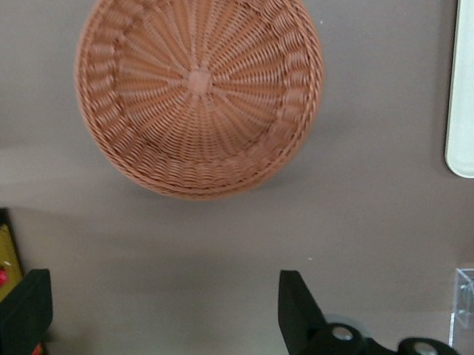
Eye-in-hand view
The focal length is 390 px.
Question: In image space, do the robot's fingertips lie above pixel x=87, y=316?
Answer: Yes.

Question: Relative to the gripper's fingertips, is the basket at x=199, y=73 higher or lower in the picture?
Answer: The basket at x=199, y=73 is higher in the picture.

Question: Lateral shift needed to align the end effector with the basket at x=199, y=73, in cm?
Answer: About 1.8 cm to the right.

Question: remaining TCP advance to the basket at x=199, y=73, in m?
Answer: Estimated 0.357 m.

